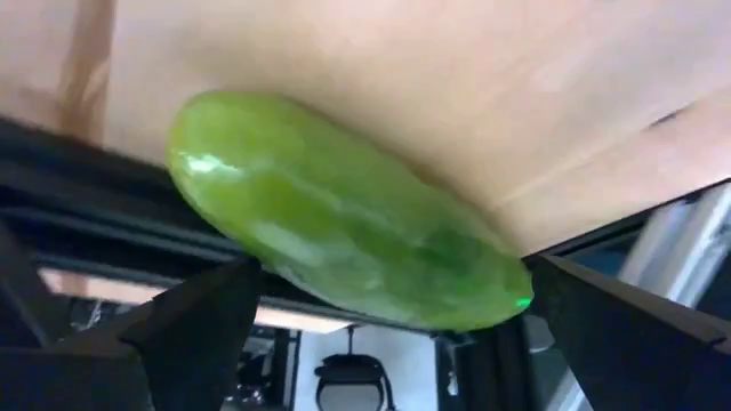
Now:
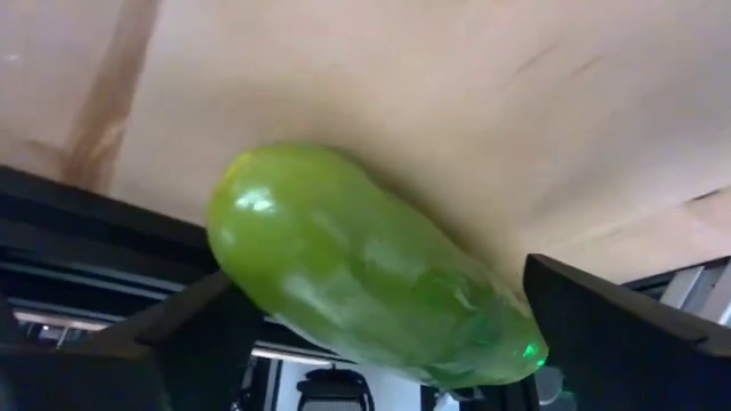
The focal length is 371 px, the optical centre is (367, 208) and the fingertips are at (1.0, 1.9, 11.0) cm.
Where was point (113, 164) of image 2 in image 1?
[104, 109]
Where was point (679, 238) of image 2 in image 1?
[649, 168]
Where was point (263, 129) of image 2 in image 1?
[229, 72]
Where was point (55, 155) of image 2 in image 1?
[52, 104]
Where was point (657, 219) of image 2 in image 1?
[624, 147]
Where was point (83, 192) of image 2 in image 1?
[79, 137]
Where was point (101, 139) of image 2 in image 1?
[88, 84]
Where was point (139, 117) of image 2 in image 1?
[119, 58]
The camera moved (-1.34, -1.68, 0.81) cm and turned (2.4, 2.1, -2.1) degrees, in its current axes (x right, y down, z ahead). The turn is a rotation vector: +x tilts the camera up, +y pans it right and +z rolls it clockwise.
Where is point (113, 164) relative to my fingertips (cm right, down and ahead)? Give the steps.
In image 1: (104, 109)
Lens distortion: small
Without the rotation = (104, 109) rotated by (-2.4, -2.1, 2.1) degrees = (90, 113)
Disparity in y = 113 - 164 = -51 px
Pixels from centre = 113 - 208 = -95 px
Depth = (focal length · move down - pixels from centre · move ahead) / disparity = (371 · (-1.68) - (-95) · 0.81) / (-51) = (-623.28 - (-76.95)) / (-51) = -546.33 / (-51) = 10.7 cm
Right of the camera = (x - centre x) · depth / focal length = (113 - 367) · 10.7 / 371 = -7.3 cm
Down from the camera = (y - centre y) · depth / focal length = (164 - 208) · 10.7 / 371 = -1.3 cm
Offset = (right, down, depth) - fingertips = (-7.3, -1.3, 10.7) - (1.0, 1.9, 11.0) = (-8.3, -3.2, -0.3) cm
Between the fingers? no
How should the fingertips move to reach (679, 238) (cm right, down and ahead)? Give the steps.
In image 1: (649, 168)
Lens distortion: small
Without the rotation = (649, 168) rotated by (-2.4, -2.1, 2.1) degrees = (628, 194)
Disparity in x = 628 - 679 = -51 px
Pixels from centre = 628 - 367 = 261 px
Depth = (focal length · move right - pixels from centre · move ahead) / disparity = (371 · (-1.34) - 261 · 0.81) / (-51) = (-497.14 - 211.41) / (-51) = -708.55 / (-51) = 13.9 cm
Right of the camera = (x - centre x) · depth / focal length = (679 - 367) · 13.9 / 371 = 11.7 cm
Down from the camera = (y - centre y) · depth / focal length = (238 - 208) · 13.9 / 371 = 1.1 cm
Offset = (right, down, depth) - fingertips = (11.7, 1.1, 13.9) - (1.0, 1.9, 11.0) = (10.7, -0.8, 2.9) cm
Between the fingers? no
